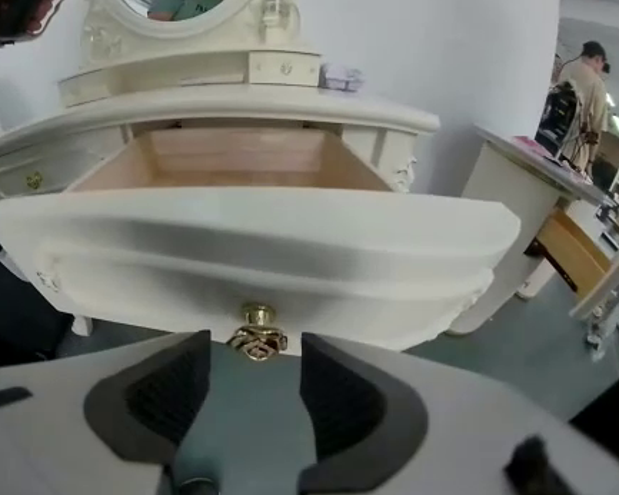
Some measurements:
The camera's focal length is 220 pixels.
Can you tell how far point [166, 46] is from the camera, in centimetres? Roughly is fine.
Its depth is about 36 centimetres.
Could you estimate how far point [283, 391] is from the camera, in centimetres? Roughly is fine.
About 62 centimetres from the camera.
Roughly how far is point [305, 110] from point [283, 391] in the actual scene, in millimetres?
It comes to 726 millimetres.
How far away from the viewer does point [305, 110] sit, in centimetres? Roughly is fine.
I'd estimate 24 centimetres.
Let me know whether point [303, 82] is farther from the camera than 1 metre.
no
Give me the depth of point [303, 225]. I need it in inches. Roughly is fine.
Estimated at 4 inches.
